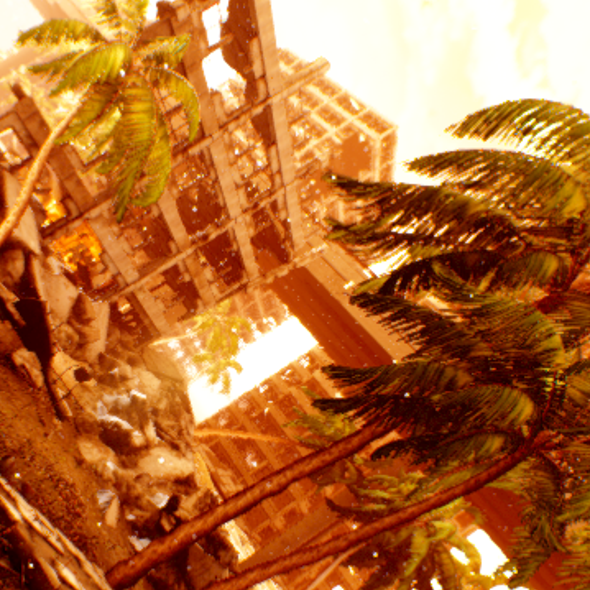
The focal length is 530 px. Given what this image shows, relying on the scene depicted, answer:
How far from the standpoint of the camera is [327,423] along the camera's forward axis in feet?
107

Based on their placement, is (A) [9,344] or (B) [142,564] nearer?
(B) [142,564]

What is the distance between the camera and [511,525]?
1390 inches

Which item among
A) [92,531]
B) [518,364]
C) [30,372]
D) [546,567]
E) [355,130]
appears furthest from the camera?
[355,130]

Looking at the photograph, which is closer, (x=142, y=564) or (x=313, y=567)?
(x=142, y=564)

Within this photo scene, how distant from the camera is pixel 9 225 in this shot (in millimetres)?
13456

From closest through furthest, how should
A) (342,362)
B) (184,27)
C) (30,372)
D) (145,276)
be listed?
(30,372), (184,27), (145,276), (342,362)

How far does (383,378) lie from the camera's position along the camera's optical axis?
7015mm

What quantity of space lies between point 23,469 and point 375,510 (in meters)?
22.5

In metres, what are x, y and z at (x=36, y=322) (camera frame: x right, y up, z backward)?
(-7.22, -0.78, -13.86)

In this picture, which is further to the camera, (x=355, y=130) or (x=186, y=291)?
(x=355, y=130)

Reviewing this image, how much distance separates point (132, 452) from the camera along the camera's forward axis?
53.3 feet

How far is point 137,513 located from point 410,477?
16388mm

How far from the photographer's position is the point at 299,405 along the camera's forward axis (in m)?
54.2

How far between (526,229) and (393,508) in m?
21.3

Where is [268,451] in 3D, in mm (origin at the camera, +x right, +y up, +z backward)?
(-2774, -15842, -51446)

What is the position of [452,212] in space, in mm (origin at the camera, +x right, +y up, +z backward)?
(2618, 1325, -9761)

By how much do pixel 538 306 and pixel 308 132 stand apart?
70.8 meters

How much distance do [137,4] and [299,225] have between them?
17921 millimetres

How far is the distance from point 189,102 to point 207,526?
35.6 ft

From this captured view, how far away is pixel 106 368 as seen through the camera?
22328 mm

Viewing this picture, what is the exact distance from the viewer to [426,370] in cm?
715

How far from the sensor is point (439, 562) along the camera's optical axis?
84.6 ft
